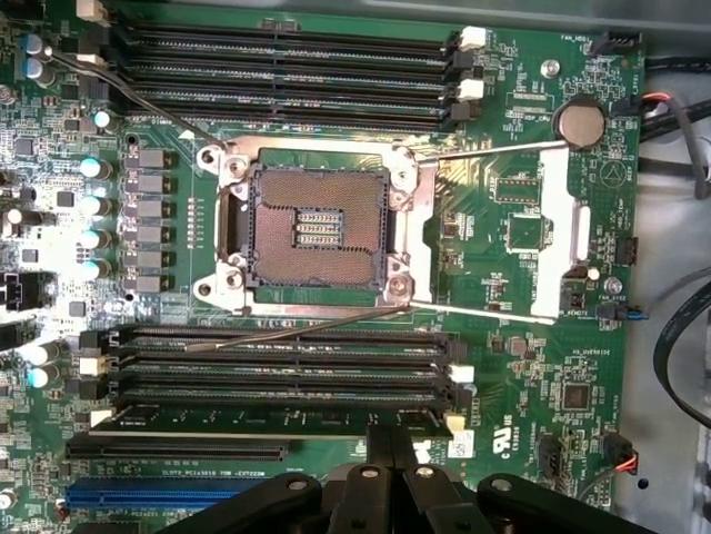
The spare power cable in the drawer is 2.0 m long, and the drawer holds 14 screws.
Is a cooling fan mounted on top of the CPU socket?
No, there is no fan on it.

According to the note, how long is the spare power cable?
The spare power cable is 2.0 m long.

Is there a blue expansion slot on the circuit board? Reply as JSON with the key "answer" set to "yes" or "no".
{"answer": "yes"}

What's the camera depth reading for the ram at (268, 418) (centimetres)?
around 17.6 centimeters

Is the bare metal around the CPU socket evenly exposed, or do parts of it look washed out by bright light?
Parts of the metal look washed out by bright light.

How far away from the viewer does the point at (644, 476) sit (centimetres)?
around 21.9 centimeters

